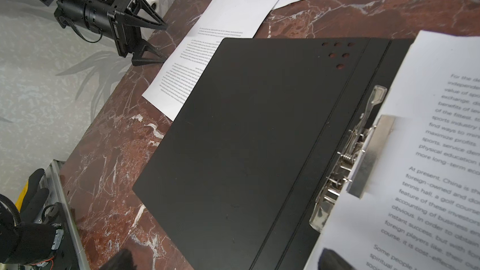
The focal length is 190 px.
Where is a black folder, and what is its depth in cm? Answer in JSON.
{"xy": [235, 174], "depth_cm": 23.4}
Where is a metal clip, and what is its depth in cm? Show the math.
Location: (328, 195)
Edges: (314, 228), (381, 86)
Size in pixels = √((381 − 314)² + (228 − 86)²) = 157 px
True size ≈ 13.6 cm
Depth = focal length × true size ÷ size in pixels = 190 × 13.6 ÷ 157 = 16.5 cm
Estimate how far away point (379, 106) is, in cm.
18.2
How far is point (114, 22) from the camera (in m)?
0.36
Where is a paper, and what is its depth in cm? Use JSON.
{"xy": [233, 16], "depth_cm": 38.6}
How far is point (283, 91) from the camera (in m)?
0.25
